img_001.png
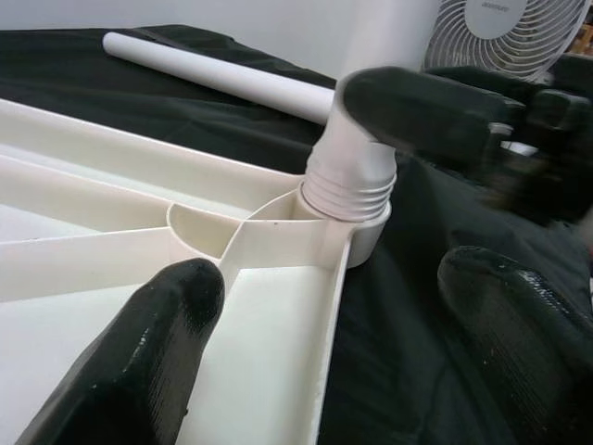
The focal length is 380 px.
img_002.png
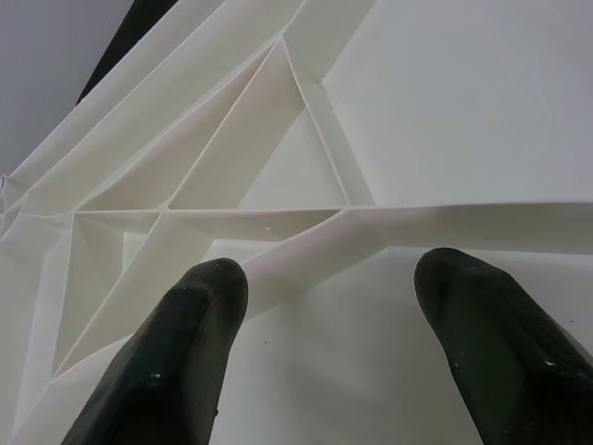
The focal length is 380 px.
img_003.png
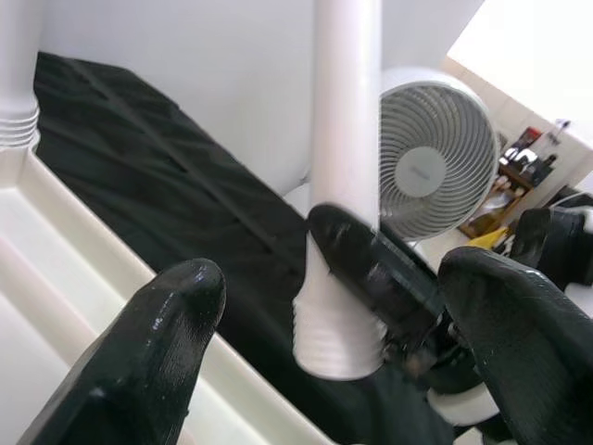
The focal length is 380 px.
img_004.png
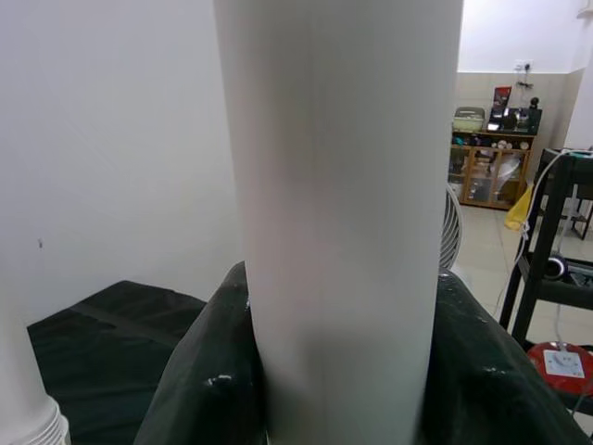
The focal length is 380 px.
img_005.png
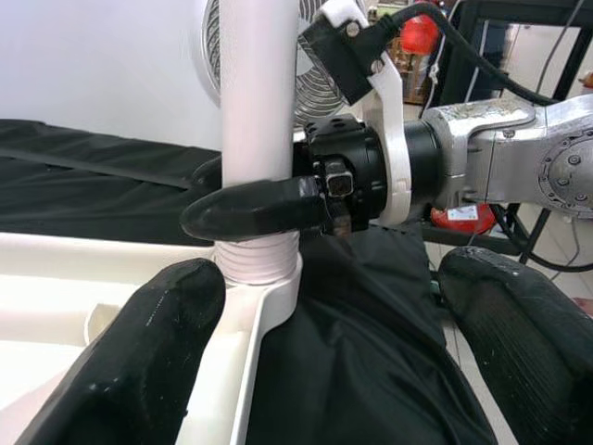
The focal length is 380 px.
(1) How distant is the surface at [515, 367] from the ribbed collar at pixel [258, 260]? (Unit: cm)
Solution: 16.6
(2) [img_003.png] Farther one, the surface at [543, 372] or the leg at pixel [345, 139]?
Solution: leg at pixel [345, 139]
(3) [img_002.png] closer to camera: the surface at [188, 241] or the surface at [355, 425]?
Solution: surface at [355, 425]
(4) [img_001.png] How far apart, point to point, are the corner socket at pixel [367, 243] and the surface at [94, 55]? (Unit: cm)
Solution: 36.4
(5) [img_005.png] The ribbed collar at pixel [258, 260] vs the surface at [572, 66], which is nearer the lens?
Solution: ribbed collar at pixel [258, 260]
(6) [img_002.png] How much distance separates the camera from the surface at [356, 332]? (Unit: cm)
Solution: 12.1
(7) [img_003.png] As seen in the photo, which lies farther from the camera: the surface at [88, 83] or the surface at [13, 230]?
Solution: surface at [88, 83]
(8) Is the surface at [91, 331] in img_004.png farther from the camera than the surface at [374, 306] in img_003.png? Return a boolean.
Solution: true
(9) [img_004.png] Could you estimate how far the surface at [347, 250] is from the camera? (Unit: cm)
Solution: 5.5
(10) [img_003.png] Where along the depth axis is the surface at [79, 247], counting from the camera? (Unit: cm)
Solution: 24.0
